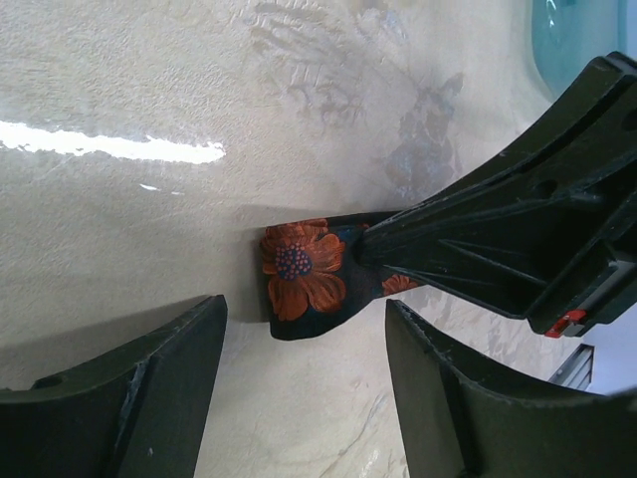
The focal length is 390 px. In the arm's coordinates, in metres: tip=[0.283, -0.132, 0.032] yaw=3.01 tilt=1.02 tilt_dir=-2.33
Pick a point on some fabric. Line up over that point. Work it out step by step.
Fabric: at (319, 288)
Spot straight below the gripper: (290, 302)
Offset right in the picture ≈ 0.012 m
Offset up in the picture ≈ 0.005 m
Picture right, in the arm's axes = (cos(yaw), sin(yaw)) = (cos(3.01), sin(3.01)) = (-0.991, 0.131)
Picture up, in the arm's axes = (-sin(yaw), cos(yaw)) = (-0.131, -0.991)
Move = offset right × picture right + offset up × picture up = 0.012 × (-0.991, 0.131) + 0.005 × (-0.131, -0.991) = (-0.013, -0.003) m
Target = tip + move = (0.283, -0.132) + (-0.013, -0.003) = (0.270, -0.135) m
Distance to move = √((-0.013)² + (-0.003)²) = 0.013 m
Lined up to begin with (within 0.02 m)? 0.013 < 0.02, so yes
